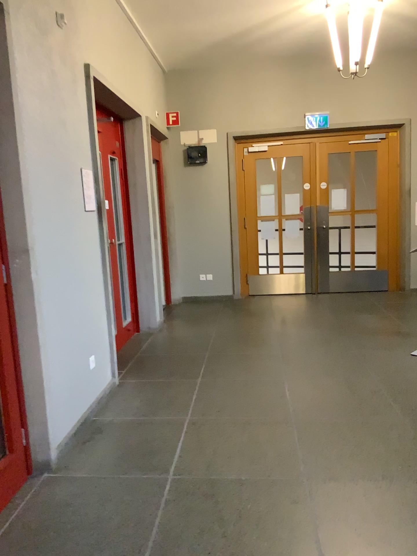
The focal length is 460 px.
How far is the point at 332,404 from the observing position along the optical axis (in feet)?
10.5

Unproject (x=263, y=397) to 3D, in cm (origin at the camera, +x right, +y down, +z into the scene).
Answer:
(40, 91, 335)

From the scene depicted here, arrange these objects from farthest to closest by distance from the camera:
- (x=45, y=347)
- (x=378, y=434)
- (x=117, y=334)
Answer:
(x=117, y=334) > (x=378, y=434) > (x=45, y=347)

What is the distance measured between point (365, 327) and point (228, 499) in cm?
317

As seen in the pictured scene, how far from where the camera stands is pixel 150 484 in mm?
2346

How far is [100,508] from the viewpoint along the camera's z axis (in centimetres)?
217

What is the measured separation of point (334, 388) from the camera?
135 inches

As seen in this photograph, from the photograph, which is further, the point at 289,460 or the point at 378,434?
the point at 378,434

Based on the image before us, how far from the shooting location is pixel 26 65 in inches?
95.9

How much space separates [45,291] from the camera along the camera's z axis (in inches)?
101

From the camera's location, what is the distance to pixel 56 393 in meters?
2.65

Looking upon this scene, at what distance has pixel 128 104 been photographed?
4562 millimetres

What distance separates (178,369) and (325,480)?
188 cm

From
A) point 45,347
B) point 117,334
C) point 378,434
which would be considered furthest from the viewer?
point 117,334

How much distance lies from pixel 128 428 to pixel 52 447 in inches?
21.1

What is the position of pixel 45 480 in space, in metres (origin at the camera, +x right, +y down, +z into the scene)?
(-0.85, 1.10, 2.43)

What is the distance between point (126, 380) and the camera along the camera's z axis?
12.4ft

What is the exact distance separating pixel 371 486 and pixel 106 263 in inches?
101

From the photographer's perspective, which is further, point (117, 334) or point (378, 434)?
point (117, 334)

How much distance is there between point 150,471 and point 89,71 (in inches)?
112

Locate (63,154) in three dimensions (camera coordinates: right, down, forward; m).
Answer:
(-0.91, -0.74, 2.89)

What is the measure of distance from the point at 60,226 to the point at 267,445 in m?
1.80
